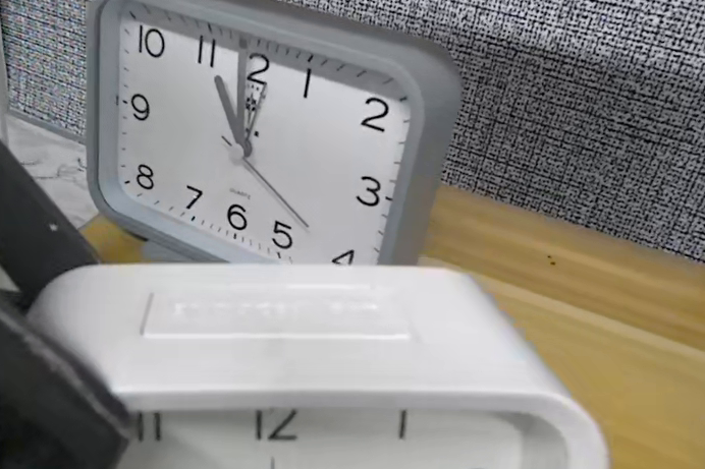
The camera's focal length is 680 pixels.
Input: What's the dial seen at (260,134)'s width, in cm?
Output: around 8.2 cm
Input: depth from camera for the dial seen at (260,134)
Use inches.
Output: around 10.7 in
